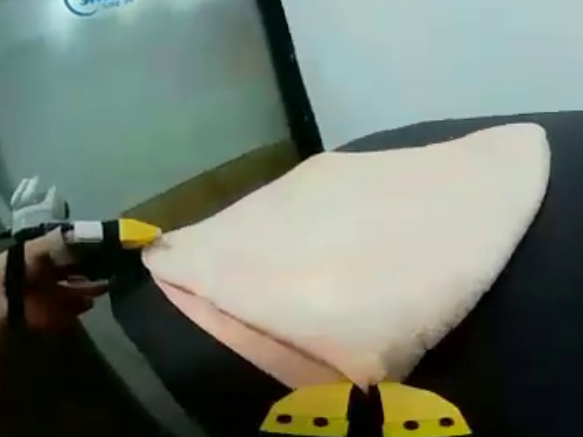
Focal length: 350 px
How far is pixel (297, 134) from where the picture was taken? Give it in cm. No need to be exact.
99
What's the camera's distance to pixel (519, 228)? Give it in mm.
179
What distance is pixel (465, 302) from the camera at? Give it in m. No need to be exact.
0.14
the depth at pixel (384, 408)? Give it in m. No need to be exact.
0.08
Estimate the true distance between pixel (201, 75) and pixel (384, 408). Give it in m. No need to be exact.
0.85
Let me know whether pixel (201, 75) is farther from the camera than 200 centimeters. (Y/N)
N
